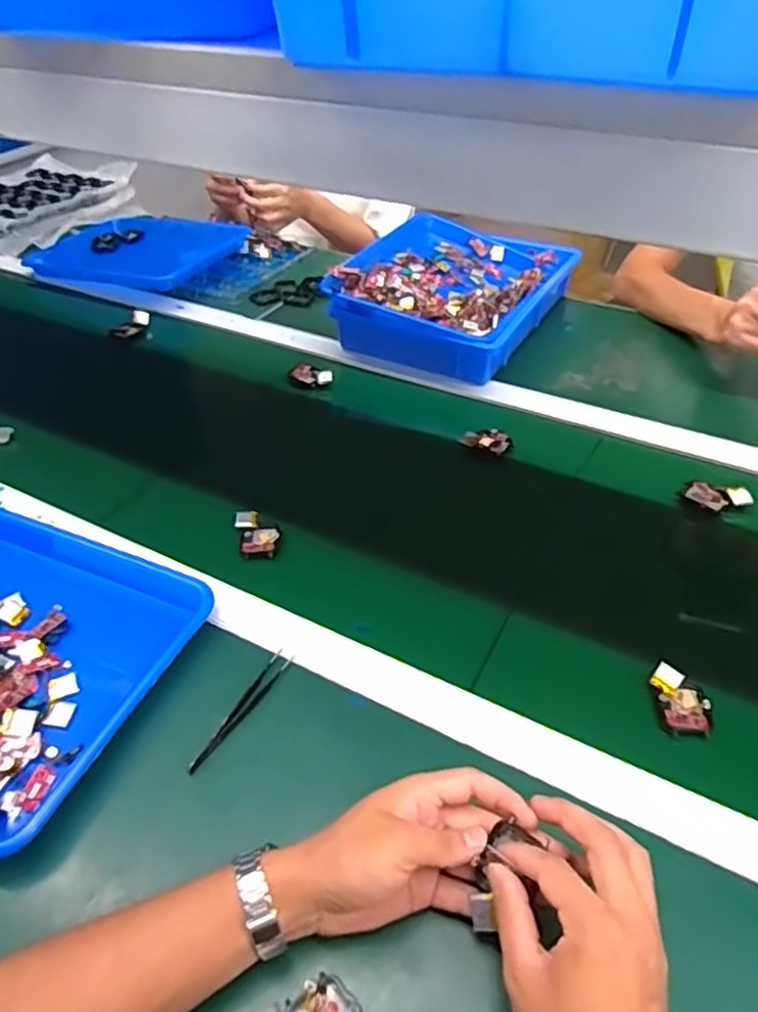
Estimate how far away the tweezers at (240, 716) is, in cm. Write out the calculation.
Edges: (284, 657), (189, 774)
True size across the view ≈ 11.7 cm
Size in the image = sqrt((284 - 189)^2 + (774 - 657)^2) = 151 px
Focal length ≈ 680 px
Distance = focal length * true size / size in the image = 680 * 11.7 / 151 = 52.7 cm
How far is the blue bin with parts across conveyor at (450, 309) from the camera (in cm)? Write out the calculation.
Edges: (327, 274), (538, 326)
True size across the view ≈ 31.2 cm
Size in the image = sqrt((538 - 327)^2 + (326 - 274)^2) = 217 px
Distance = focal length * true size / size in the image = 680 * 31.2 / 217 = 97.8 cm
